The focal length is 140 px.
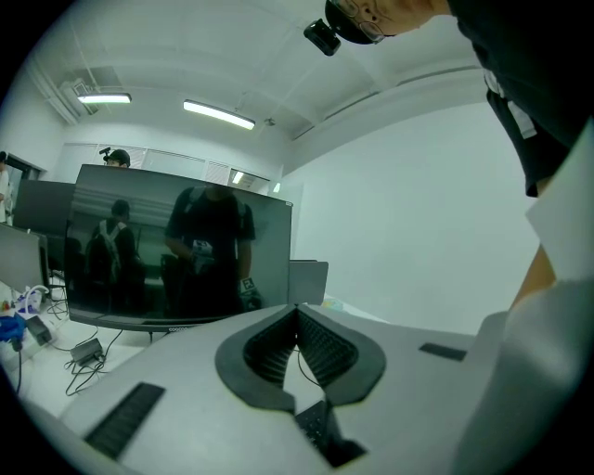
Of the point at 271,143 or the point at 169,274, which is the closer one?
the point at 169,274

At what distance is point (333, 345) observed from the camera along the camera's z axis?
2.55 inches

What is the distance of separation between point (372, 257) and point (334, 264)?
0.483 metres

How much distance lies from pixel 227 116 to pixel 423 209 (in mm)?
2724

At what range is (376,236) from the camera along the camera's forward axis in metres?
1.312

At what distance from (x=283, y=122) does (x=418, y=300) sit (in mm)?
3716

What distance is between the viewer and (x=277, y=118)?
243.2cm

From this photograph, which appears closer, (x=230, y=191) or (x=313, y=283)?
(x=230, y=191)

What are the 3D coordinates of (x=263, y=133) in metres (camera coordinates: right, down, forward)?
(-0.734, -2.286, 2.609)

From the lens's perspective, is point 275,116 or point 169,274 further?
point 275,116

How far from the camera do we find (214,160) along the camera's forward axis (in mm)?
2177

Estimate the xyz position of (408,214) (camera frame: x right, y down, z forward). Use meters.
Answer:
(1.035, -0.207, 1.082)

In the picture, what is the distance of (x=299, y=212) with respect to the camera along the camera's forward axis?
2299 mm

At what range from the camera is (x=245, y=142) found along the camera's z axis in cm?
244.3

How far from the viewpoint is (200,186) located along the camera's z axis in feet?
0.944

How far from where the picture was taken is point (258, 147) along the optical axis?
2.613 m

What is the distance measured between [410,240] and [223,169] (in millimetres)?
3000
